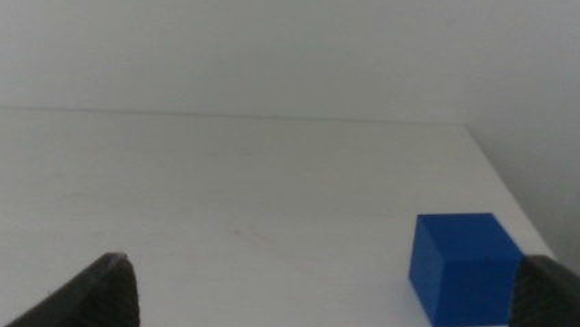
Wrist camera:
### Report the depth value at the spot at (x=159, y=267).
The camera is 427mm from the spot at (x=159, y=267).

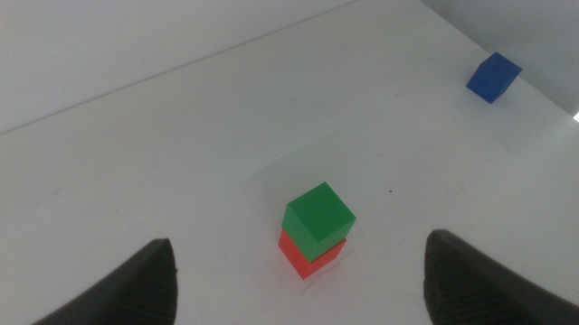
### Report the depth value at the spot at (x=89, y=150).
The camera is 568mm from the spot at (x=89, y=150).

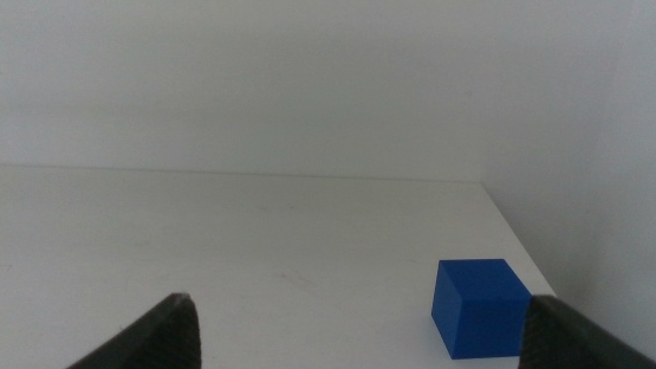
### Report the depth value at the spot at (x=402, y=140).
The camera is 653mm from the spot at (x=402, y=140).

